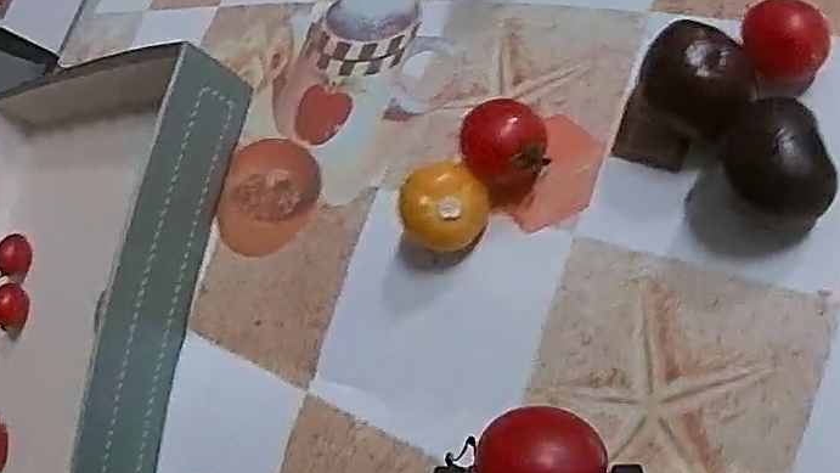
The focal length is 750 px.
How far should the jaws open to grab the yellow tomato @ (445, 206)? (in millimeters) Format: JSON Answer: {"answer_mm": 22}
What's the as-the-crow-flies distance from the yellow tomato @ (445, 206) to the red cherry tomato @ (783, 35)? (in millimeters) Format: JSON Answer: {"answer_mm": 87}
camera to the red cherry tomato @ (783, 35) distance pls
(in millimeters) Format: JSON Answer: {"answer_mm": 147}
